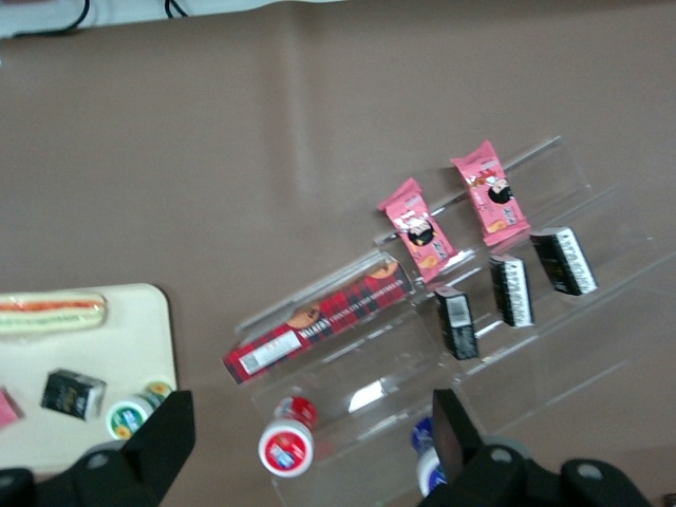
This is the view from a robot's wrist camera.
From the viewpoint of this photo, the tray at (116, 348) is 0.596 m away.
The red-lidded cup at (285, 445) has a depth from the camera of 0.421 m.
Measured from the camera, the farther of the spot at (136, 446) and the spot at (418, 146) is the spot at (418, 146).
